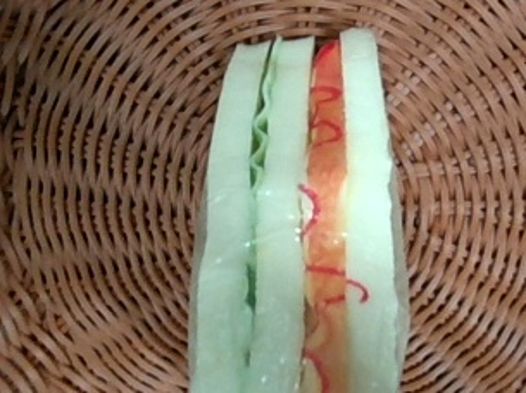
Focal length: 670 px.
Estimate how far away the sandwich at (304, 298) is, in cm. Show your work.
Real span ≈ 5.4 cm
Opposite edges: (192, 297), (408, 299)
Apparent span = √((408 − 192)² + (299 − 297)²) = 216 px
Distance from the camera = focal length × real span / apparent span = 670 × 5.4 / 216 = 16.8 cm
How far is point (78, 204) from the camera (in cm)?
23.8
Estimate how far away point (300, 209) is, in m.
0.171
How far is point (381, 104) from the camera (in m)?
0.196
